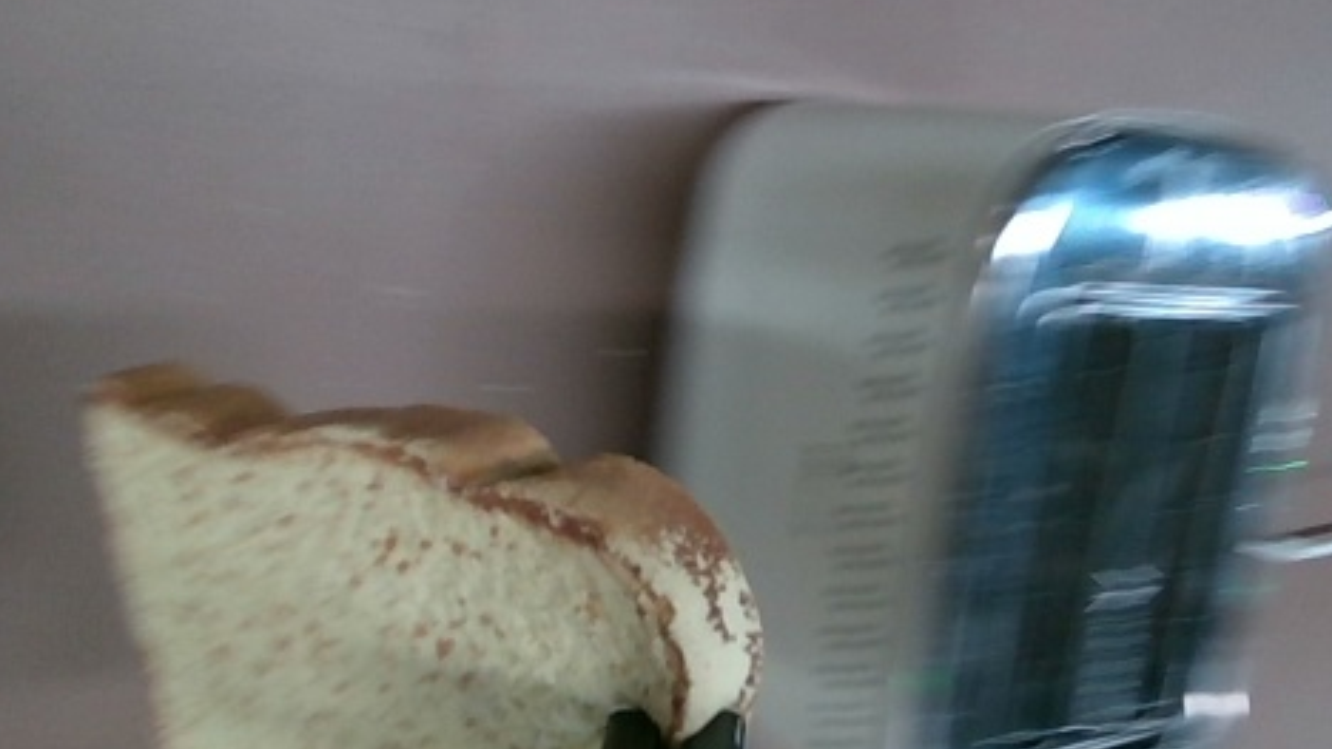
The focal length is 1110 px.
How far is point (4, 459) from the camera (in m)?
0.333
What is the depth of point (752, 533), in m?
0.382
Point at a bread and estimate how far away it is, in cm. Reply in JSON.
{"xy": [394, 613], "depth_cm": 17.3}
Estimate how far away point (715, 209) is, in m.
0.416
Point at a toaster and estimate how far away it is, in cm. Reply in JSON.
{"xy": [989, 408], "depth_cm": 29.8}
